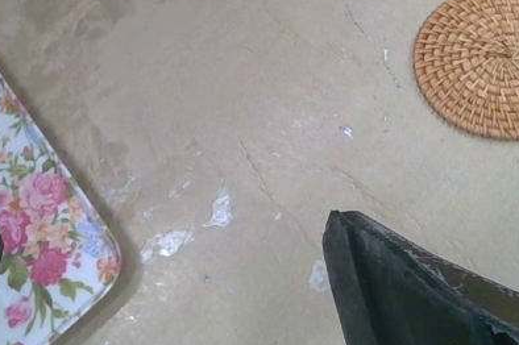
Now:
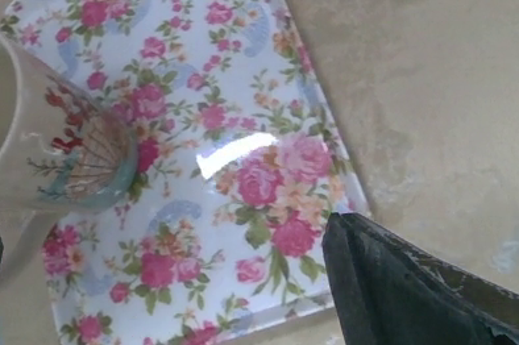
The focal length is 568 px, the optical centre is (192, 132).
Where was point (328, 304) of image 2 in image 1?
[82, 313]
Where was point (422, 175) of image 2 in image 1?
[141, 170]
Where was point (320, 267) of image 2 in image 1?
[78, 284]
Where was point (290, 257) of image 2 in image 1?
[50, 285]
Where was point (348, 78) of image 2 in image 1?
[66, 113]
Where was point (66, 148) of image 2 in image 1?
out of view
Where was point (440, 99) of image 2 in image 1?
[140, 103]
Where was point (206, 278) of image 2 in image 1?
out of view
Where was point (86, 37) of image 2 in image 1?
out of view
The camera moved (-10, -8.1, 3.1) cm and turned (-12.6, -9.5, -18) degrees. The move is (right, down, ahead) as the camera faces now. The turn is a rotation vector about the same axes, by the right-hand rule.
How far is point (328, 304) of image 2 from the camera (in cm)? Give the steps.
Same point in image 1: (82, 313)
Lens distortion: small
With the camera's turn undone = (82, 313) rotated by (12.6, 9.5, 18) degrees = (150, 156)
Disparity in x = 150 - 328 = -178 px
Pixels from centre = 150 - 192 = -42 px
Depth = (focal length · move right - pixels from centre · move ahead) / disparity = (568 · (-10) - (-42) · 3.1) / (-178) = (-5680 - (-130.2)) / (-178) = -5549.8 / (-178) = 31.2 cm
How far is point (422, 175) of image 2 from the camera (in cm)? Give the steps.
Same point in image 1: (141, 170)
Lens distortion: small
With the camera's turn undone = (141, 170) rotated by (12.6, 9.5, 18) degrees = (245, 43)
Disparity in x = 245 - 422 = -177 px
Pixels from centre = 245 - 192 = 53 px
Depth = (focal length · move right - pixels from centre · move ahead) / disparity = (568 · (-10) - 53 · 3.1) / (-177) = (-5680 - 164.3) / (-177) = -5844.3 / (-177) = 33.0 cm
